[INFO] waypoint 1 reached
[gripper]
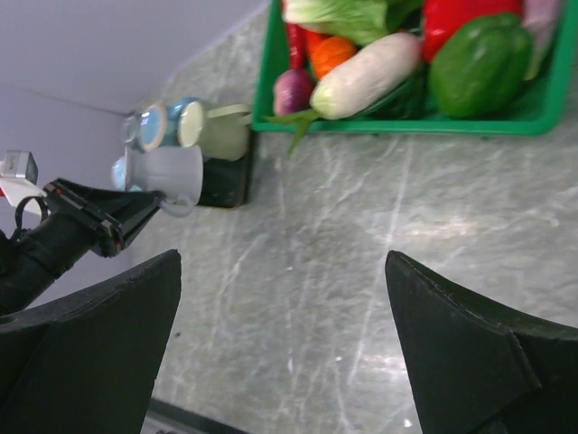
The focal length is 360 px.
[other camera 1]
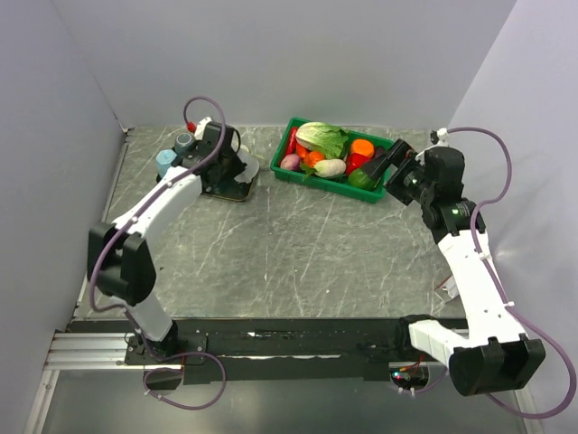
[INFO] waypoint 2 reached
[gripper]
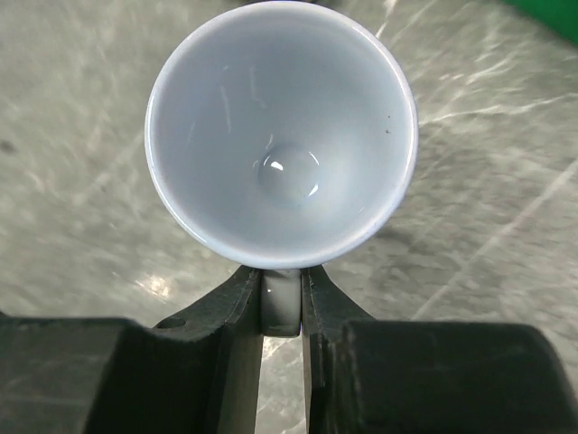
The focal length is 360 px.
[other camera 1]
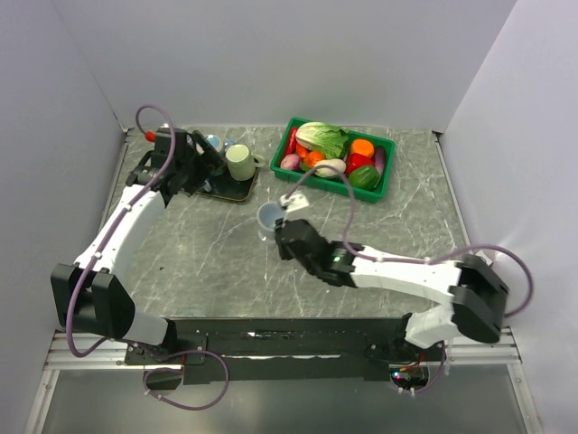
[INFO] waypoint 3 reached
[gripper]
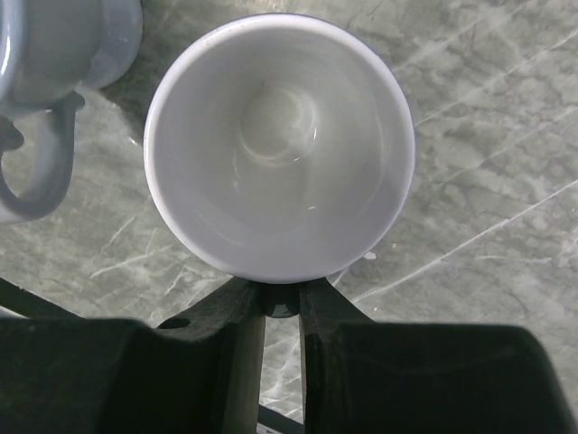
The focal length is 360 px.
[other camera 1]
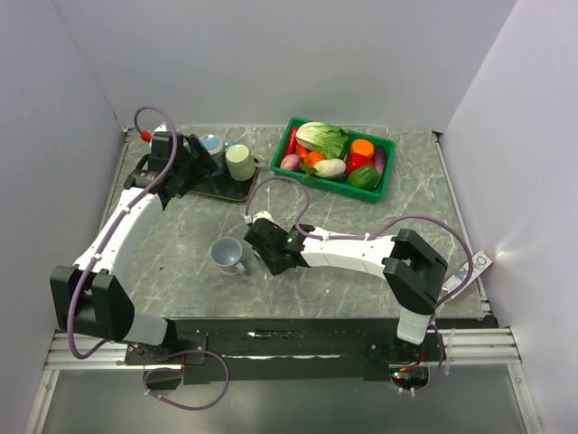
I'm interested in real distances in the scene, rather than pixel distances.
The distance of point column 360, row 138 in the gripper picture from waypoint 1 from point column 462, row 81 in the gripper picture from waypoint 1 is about 7in.
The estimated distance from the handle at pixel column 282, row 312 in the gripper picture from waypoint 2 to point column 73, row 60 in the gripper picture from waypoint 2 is 15in.
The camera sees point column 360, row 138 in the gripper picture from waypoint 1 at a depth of 18in.
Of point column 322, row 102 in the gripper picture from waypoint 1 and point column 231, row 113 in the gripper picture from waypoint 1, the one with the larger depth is point column 231, row 113 in the gripper picture from waypoint 1.
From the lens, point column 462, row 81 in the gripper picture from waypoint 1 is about 12in away.
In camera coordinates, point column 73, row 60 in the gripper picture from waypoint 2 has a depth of 15in.
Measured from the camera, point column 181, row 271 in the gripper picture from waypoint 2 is 12in away.
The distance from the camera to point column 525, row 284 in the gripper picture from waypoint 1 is 13in.
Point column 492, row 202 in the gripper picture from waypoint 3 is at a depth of 8in.
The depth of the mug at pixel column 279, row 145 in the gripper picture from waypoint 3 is 7in.
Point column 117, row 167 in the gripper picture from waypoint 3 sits 7in from the camera.
